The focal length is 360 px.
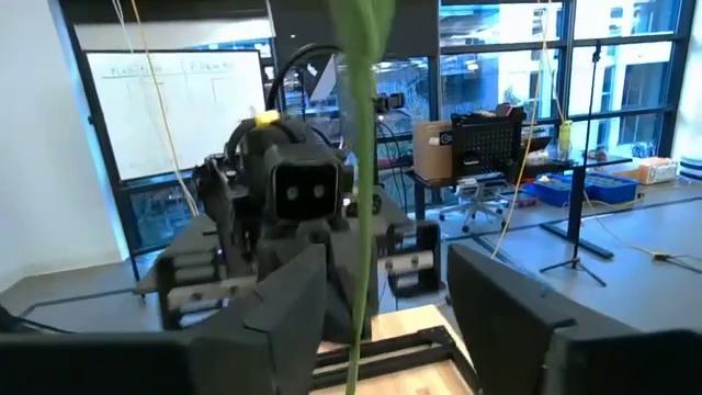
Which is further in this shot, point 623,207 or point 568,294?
point 623,207

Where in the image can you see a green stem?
(364, 187)

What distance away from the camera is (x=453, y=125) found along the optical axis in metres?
2.256

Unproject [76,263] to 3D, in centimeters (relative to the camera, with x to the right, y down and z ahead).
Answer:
(-247.6, 58.2, 309.7)

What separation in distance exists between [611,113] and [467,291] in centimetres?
508.0

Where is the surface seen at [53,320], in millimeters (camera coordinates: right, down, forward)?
(-2108, 853, 2437)

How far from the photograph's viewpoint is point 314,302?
8.5 centimetres

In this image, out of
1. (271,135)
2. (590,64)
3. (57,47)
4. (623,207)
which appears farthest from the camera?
(590,64)

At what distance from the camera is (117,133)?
2490 mm

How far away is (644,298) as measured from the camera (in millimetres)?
2192

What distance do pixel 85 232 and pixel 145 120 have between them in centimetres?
131.5

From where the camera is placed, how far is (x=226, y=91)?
2.756m

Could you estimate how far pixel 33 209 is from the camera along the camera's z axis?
2.886 meters

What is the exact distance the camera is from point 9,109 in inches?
105.67

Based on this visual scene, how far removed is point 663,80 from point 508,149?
3.422m

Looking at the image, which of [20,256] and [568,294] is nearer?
[568,294]

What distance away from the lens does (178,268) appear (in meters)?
0.195

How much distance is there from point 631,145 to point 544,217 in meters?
1.874
